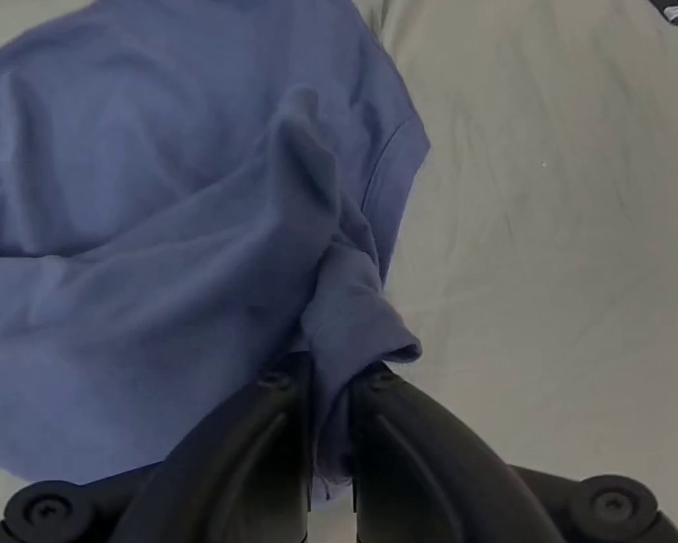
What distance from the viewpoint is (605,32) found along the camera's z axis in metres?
0.171

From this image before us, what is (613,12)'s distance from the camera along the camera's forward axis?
0.173 m

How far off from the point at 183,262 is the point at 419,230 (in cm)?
10.1

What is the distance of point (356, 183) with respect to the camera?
0.528ft

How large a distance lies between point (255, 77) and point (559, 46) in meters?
0.179

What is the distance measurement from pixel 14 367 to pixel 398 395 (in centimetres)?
19.9

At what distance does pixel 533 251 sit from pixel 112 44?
0.272 meters

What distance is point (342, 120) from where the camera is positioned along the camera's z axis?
0.160 m

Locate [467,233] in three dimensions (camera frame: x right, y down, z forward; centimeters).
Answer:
(5.5, -1.5, 15.7)

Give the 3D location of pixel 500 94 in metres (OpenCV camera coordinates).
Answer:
(0.085, -0.088, 0.168)

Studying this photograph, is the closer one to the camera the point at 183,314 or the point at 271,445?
the point at 271,445

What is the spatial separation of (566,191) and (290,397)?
0.151m

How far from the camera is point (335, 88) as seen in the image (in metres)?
0.162

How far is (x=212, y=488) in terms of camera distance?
0.192 feet

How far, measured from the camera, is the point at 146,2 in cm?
19.0

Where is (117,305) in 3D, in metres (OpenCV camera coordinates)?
(-0.098, 0.019, 0.151)

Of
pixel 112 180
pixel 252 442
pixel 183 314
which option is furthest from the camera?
pixel 112 180

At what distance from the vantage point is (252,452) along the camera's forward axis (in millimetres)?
71

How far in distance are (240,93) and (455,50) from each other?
0.120 meters

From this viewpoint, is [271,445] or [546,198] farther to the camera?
[546,198]

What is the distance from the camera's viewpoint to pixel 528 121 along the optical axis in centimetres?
16.4

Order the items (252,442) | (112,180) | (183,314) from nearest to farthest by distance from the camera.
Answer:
1. (252,442)
2. (183,314)
3. (112,180)

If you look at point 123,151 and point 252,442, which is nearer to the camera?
point 252,442
